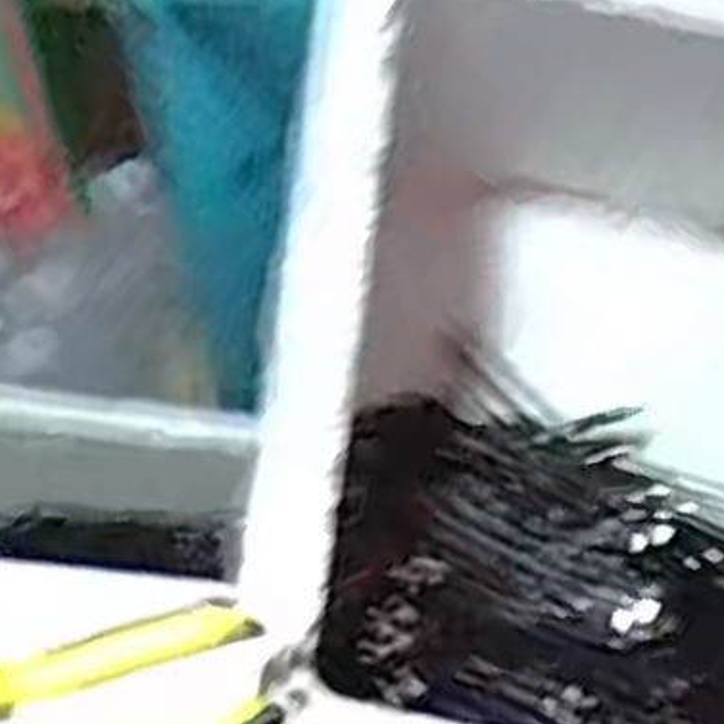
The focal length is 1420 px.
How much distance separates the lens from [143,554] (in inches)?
39.09

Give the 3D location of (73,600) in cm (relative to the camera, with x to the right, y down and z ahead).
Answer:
(-10.5, 8.7, 51.1)

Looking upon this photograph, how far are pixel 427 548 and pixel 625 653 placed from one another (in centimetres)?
9.7

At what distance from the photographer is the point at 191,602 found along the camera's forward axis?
1.686 feet

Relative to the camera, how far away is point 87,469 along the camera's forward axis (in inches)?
36.77

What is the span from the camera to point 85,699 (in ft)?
1.577

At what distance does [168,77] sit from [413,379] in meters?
0.204

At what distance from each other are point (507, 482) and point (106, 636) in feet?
0.785

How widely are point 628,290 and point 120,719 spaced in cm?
45.4

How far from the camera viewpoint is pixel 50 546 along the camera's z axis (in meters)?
1.002

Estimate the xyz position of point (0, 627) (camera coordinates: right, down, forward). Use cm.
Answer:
(-13.0, 9.5, 50.4)

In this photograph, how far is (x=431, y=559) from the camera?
615 millimetres

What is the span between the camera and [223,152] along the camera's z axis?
0.787 metres

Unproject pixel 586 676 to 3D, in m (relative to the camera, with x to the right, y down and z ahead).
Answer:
(0.096, 0.135, 0.605)

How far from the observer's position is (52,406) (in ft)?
2.997

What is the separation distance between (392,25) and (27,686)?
302mm

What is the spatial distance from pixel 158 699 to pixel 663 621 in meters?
0.244

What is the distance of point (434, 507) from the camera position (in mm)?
656
